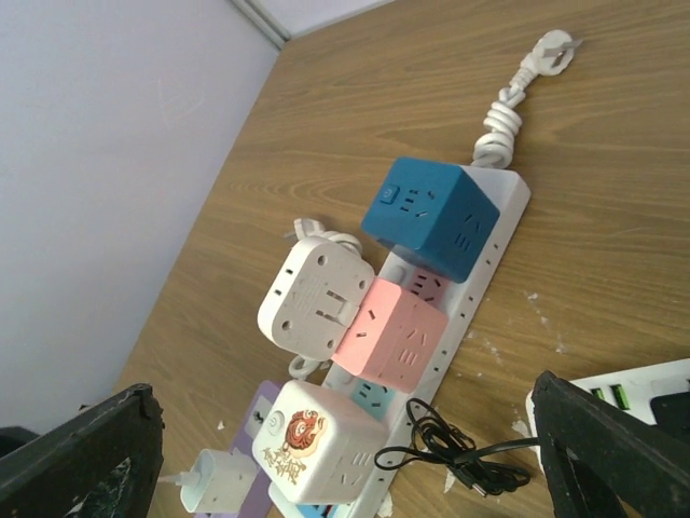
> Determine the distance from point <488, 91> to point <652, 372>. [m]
0.280 m.
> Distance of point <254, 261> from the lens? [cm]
52.7 cm.
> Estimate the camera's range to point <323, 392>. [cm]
27.8 cm.
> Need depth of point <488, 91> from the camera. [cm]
38.7 cm.
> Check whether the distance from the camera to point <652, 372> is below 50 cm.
Yes.
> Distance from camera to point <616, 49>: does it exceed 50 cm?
No.
